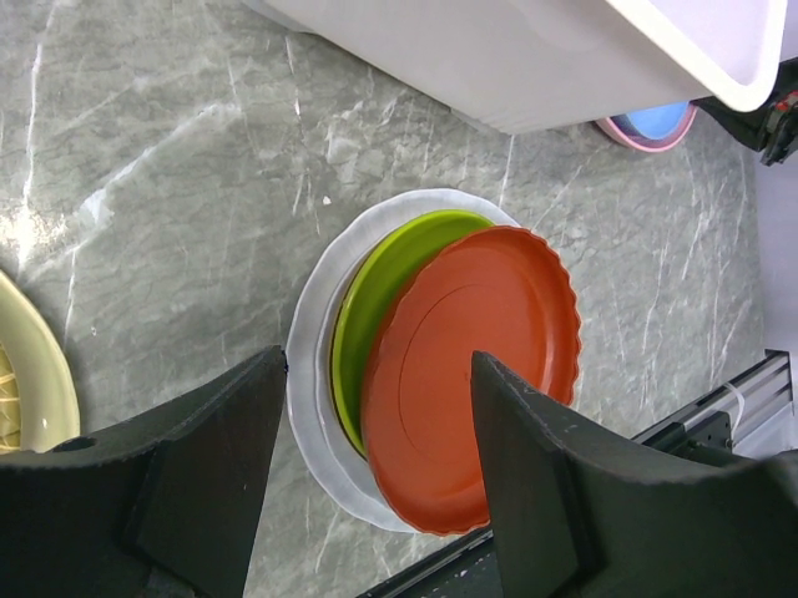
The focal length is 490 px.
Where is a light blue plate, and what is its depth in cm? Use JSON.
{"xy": [655, 123], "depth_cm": 43.9}
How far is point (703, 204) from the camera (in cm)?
54.1
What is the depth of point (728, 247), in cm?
57.4
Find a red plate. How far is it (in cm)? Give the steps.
Location: (494, 293)
Endpoints: (384, 495), (551, 250)
Span in the image = sqrt((551 - 384)^2 + (495 - 250)^2) = 297 px
Real span: about 16.8 cm
Depth = focal length * real span / span in the image = 490 * 16.8 / 297 = 27.7 cm
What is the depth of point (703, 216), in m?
0.542
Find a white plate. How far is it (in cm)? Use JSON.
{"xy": [337, 466], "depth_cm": 25.4}
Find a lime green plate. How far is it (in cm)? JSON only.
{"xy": [417, 242], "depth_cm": 24.9}
